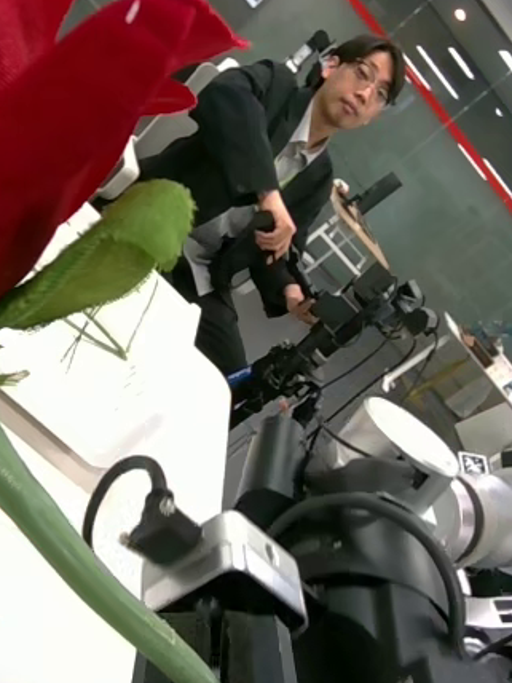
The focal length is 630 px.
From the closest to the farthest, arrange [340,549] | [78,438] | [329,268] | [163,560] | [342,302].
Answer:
1. [163,560]
2. [340,549]
3. [78,438]
4. [342,302]
5. [329,268]

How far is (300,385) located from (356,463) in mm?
905

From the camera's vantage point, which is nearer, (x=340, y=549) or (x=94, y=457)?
(x=340, y=549)

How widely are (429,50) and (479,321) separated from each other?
7.570 feet

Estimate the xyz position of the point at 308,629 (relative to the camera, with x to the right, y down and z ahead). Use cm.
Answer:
(1.9, 10.4, 23.0)

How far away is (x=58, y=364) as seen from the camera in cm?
70.5

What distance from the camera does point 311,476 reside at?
0.328 metres

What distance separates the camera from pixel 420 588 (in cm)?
24.6

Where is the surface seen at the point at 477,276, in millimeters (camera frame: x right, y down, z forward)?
(1898, -560, 5473)

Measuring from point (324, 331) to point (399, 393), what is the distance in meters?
4.463

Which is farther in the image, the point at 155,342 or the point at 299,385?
the point at 299,385

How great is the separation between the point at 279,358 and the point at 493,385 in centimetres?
479.6

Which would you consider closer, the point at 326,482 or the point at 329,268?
the point at 326,482

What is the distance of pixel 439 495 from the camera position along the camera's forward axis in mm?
338

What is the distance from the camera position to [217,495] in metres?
0.821

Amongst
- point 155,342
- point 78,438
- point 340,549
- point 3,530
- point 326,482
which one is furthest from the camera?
point 155,342

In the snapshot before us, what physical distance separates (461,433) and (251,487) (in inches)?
229.33

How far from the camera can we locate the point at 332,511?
0.942 feet

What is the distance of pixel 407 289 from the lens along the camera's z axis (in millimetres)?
1197

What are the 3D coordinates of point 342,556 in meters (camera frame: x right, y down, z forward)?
(0.034, 0.087, 0.257)

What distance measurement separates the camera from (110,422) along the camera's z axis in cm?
70.5

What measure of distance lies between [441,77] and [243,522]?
5.537 meters

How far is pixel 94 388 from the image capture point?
28.89 inches
